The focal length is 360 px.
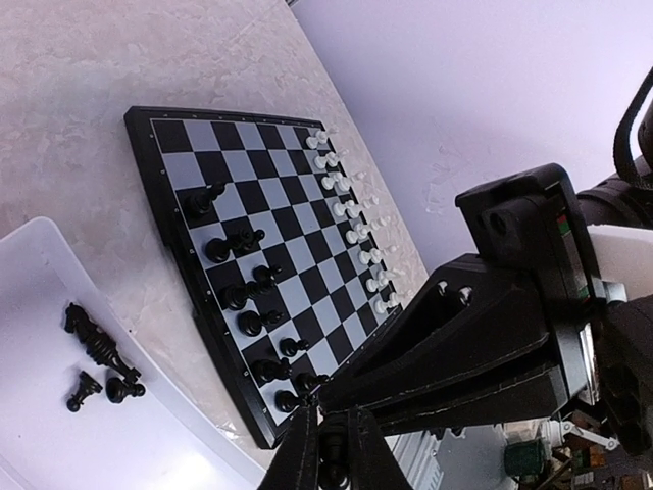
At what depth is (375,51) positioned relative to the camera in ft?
2.023

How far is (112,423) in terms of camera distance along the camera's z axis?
167 mm

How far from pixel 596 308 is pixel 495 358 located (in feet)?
0.129

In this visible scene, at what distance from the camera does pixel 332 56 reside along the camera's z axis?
0.656m

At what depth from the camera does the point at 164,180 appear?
0.243 metres

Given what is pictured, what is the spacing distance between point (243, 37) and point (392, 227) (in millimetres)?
366

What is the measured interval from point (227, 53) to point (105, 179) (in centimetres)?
24.9

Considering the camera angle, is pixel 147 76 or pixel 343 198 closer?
pixel 147 76

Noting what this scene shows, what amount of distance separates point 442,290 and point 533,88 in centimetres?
56.7

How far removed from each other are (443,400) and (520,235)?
56 mm

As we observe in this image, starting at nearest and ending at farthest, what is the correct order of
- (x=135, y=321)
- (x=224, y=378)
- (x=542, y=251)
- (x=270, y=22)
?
(x=542, y=251)
(x=135, y=321)
(x=224, y=378)
(x=270, y=22)

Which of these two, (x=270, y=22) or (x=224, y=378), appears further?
(x=270, y=22)

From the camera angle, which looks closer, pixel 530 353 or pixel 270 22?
pixel 530 353

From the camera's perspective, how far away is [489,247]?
12.1 centimetres

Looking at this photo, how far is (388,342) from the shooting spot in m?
0.130

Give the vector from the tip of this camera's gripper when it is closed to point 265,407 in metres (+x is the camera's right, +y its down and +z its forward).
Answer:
(-0.047, 0.069, 0.151)

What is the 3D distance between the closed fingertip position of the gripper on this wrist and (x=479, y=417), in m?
0.048

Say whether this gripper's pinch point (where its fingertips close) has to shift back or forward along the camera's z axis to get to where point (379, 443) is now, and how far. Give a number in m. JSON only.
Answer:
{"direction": "back", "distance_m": 0.022}

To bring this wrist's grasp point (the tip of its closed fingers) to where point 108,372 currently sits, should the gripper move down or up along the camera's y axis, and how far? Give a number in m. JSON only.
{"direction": "down", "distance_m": 0.024}

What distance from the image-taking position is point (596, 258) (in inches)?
3.65

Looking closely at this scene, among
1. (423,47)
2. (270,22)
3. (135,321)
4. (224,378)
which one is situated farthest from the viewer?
(423,47)

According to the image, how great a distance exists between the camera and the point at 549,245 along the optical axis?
9.1 centimetres

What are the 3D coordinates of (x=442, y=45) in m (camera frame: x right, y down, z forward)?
(0.206, -0.360, 0.558)

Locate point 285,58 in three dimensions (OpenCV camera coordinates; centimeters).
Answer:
(-6.4, -28.2, 49.3)

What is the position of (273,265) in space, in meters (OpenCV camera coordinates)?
(-0.042, 0.016, 0.279)

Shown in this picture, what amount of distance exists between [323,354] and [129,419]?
7.15 inches

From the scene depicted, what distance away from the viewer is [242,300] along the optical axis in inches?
9.95
